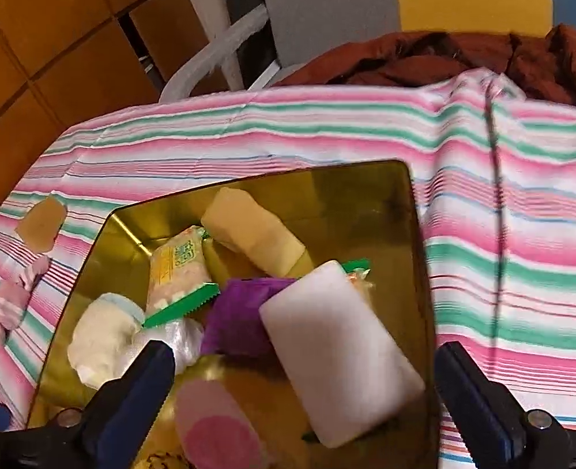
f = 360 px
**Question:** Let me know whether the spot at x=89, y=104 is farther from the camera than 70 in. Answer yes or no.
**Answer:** no

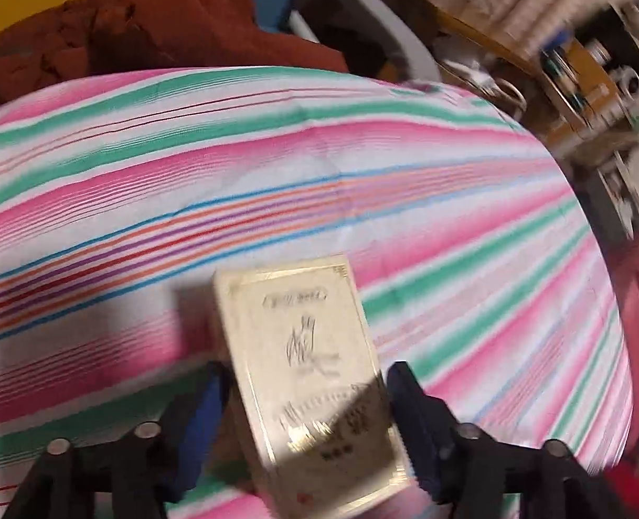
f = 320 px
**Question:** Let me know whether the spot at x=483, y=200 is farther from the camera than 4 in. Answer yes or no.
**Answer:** yes

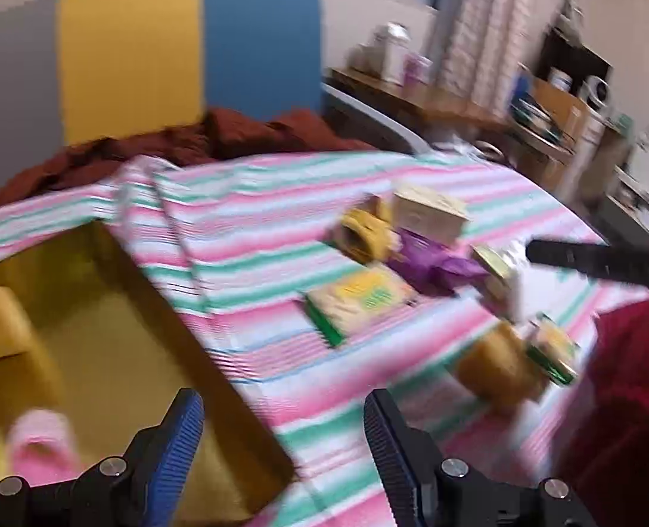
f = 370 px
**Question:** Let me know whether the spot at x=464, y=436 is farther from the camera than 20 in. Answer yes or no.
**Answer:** no

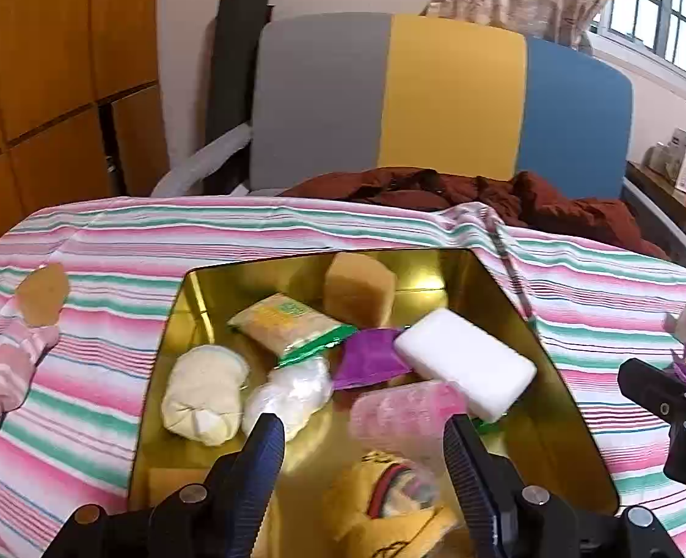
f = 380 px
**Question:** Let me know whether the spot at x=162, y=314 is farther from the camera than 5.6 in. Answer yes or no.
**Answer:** yes

